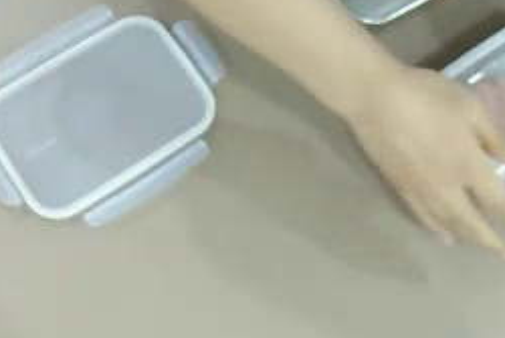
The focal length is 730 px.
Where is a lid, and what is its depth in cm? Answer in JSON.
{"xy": [95, 116], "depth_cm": 62.1}
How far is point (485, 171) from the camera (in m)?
0.556
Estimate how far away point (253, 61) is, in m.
0.664
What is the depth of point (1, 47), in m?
0.629
